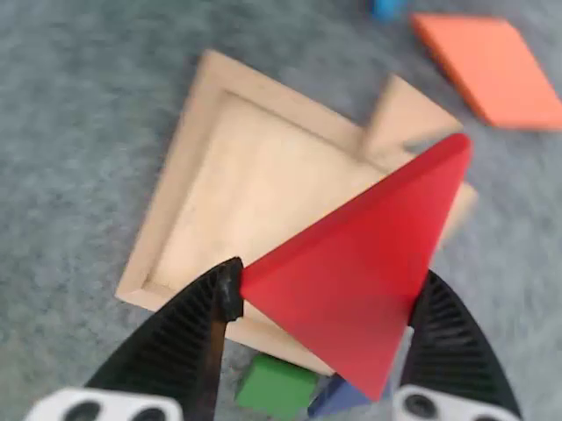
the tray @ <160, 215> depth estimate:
18.2cm
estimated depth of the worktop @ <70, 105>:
15.7cm
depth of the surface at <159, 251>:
19.5cm
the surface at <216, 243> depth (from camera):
19.7cm
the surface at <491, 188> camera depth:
21.6cm
